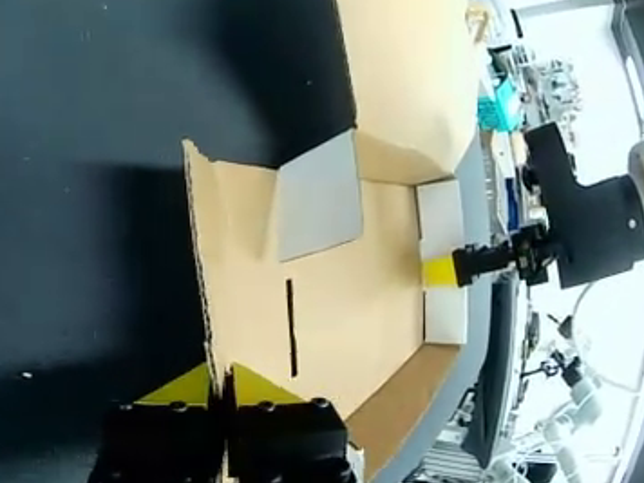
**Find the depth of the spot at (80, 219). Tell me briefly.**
Estimated at 9.0 centimetres.

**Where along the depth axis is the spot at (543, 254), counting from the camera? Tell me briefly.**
About 25.3 centimetres.

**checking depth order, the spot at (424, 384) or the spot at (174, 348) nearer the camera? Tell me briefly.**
Looks like the spot at (174, 348).

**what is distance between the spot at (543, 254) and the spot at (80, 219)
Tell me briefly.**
Close to 28.6 centimetres.

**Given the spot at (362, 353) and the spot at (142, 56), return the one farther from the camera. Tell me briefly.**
Looks like the spot at (362, 353).

